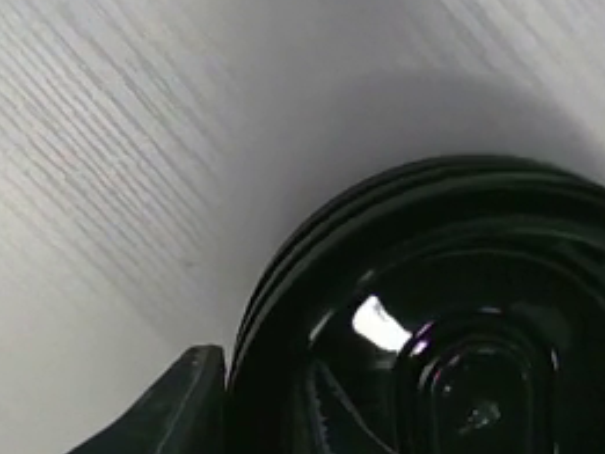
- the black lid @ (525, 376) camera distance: 14.9 centimetres
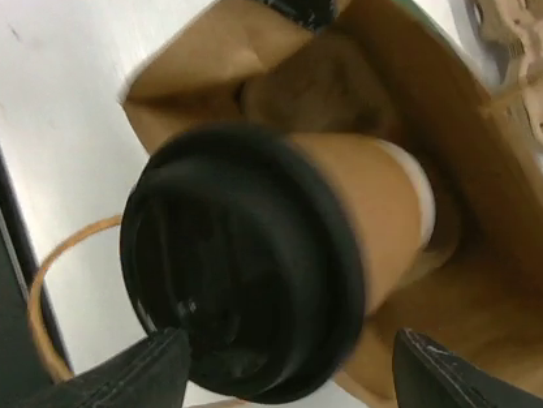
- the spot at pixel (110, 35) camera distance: 43.8 centimetres
